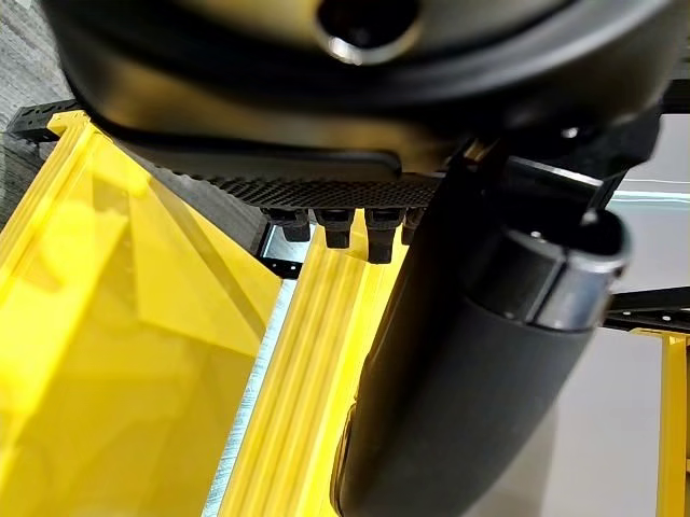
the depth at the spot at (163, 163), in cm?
6.7cm
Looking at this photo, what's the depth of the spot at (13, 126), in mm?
446mm
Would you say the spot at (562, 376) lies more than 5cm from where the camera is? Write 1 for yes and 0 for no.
1
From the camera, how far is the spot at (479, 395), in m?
0.065m
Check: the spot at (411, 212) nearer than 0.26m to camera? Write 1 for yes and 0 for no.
1
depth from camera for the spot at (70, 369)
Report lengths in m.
0.398m
